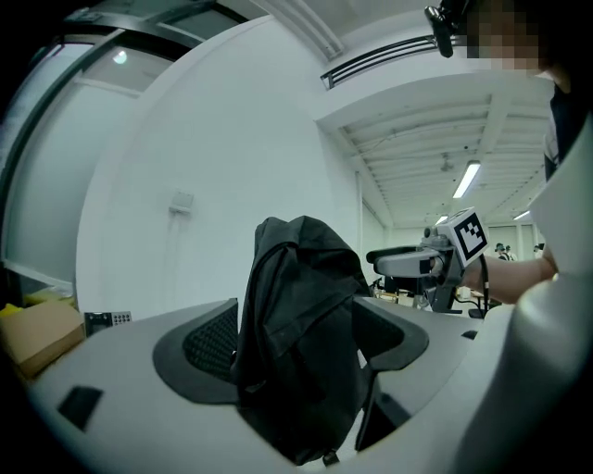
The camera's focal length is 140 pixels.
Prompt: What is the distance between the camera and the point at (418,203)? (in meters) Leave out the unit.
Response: 2.947

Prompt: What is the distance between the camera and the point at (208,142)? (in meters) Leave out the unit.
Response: 0.501

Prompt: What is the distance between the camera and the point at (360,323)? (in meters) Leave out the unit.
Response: 0.068

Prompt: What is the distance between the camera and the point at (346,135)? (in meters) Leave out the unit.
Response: 1.539

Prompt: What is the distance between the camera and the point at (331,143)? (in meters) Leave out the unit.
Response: 1.425

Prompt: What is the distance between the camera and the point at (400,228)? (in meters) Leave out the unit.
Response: 4.171

